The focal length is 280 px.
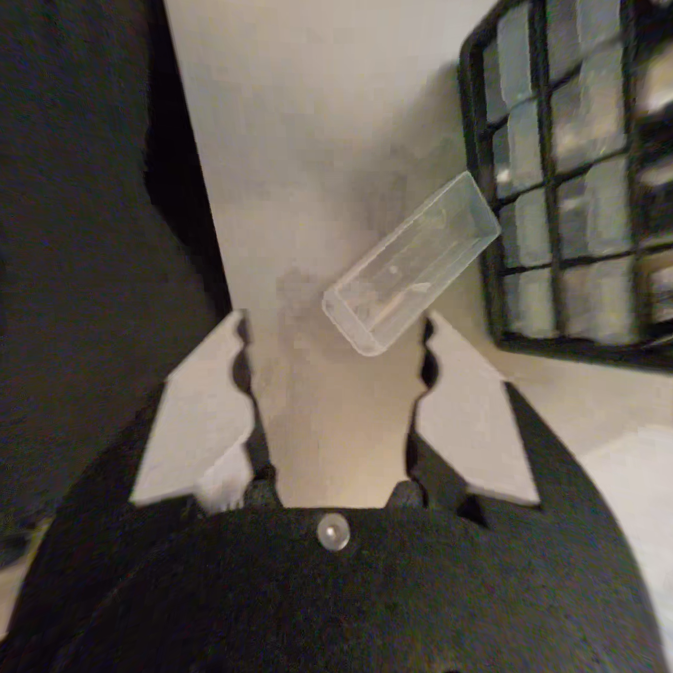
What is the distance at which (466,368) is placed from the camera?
0.305 feet

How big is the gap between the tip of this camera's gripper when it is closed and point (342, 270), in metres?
0.083

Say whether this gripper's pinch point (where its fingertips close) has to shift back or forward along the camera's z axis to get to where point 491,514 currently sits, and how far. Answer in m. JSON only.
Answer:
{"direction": "back", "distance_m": 0.097}

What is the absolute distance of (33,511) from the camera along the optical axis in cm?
19.0

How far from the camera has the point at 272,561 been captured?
0.046 metres

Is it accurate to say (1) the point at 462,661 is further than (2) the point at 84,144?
No

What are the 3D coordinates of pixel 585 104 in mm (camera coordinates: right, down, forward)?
(149, -139, 169)

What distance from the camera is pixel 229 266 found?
0.199 m

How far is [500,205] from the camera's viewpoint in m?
0.244

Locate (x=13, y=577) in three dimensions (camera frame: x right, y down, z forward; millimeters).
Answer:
(-246, 183, 215)

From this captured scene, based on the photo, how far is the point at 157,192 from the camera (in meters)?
0.181

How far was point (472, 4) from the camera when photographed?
24.5 cm

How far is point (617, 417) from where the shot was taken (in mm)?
354

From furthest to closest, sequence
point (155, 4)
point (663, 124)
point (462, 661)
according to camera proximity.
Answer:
point (155, 4) > point (663, 124) > point (462, 661)

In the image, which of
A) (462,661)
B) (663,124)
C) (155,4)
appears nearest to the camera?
(462,661)

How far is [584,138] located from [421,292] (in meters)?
0.136

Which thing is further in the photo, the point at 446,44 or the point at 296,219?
the point at 446,44

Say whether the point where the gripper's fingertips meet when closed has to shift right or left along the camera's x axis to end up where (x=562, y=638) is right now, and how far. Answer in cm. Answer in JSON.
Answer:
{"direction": "right", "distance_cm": 3.1}

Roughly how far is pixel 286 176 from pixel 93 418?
210 millimetres

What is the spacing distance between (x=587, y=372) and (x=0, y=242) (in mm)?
522

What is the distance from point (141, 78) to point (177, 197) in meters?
0.069

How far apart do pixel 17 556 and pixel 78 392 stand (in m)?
0.142

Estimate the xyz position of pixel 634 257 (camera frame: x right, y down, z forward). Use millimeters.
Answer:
(179, -48, 170)

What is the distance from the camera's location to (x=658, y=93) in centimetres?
15.0

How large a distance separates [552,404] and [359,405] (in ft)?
0.775

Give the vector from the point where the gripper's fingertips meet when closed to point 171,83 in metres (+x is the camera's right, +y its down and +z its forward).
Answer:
(-0.105, -0.145, 0.026)

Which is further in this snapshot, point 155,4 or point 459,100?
point 459,100
